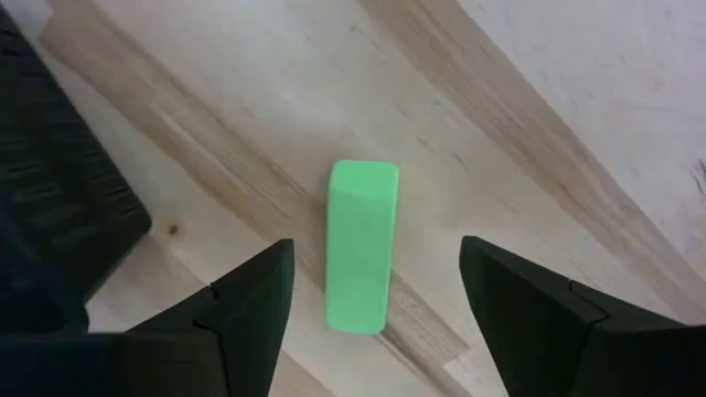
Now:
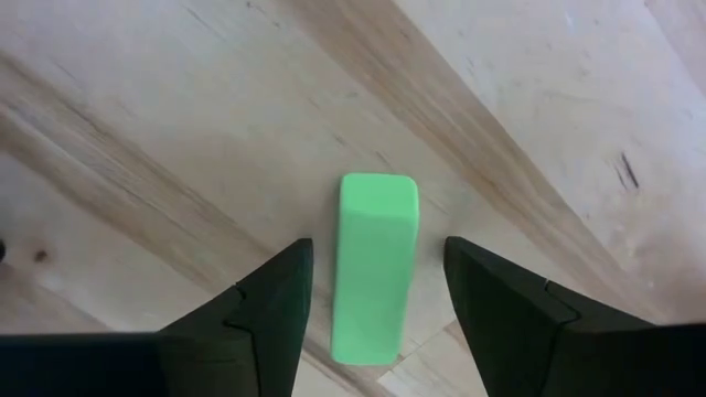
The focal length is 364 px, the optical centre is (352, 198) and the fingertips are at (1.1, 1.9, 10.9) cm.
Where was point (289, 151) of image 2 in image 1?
[376, 150]
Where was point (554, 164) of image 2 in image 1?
[626, 170]
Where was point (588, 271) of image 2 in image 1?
[660, 275]
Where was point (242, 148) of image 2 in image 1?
[335, 145]
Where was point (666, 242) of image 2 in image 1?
out of view
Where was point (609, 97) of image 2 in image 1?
[686, 107]
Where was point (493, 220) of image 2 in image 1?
[562, 220]
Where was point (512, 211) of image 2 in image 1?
[581, 212]
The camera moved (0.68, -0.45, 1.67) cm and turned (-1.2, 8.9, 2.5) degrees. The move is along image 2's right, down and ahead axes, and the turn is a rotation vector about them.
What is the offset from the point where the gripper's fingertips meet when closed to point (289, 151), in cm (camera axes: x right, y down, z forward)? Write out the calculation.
Match in image 1: (376, 150)
Lens distortion: small
Corrected for the turn = (376, 150) rotated by (1.2, -8.9, -2.5) degrees = (317, 142)
Parallax in x = 317 − 289 = 28 px
Pixels from centre = 317 − 352 = -35 px
Depth = (focal length × move right − pixels from centre × move ahead) ÷ parallax = (364 × 0.68 − (-35) × 1.67) ÷ 28 = (247.52 − (-58.45)) ÷ 28 = 305.97 ÷ 28 = 10.9 cm
Right of the camera = (x − centre x) × depth ÷ focal length = (289 − 352) × 10.9 ÷ 364 = -1.9 cm
Down from the camera = (y − centre y) × depth ÷ focal length = (151 − 198) × 10.9 ÷ 364 = -1.4 cm
Offset = (right, down, depth) − fingertips = (-1.9, -1.4, 10.9) − (1.1, 1.9, 10.9) = (-3.0, -3.3, 0.0) cm
Between the fingers? no
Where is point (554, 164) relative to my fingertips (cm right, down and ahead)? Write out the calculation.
Match in image 1: (626, 170)
Lens distortion: small, but the shift is too small to rely on once the turn is undone
Depth ≈ 10.4 cm
Right of the camera = (x − centre x) × depth ÷ focal length = (554 − 352) × 10.4 ÷ 364 = 5.8 cm
Down from the camera = (y − centre y) × depth ÷ focal length = (164 − 198) × 10.4 ÷ 364 = -1.0 cm
Offset = (right, down, depth) − fingertips = (5.8, -1.0, 10.4) − (1.1, 1.9, 10.9) = (4.7, -2.9, -0.5) cm
Between the fingers? no
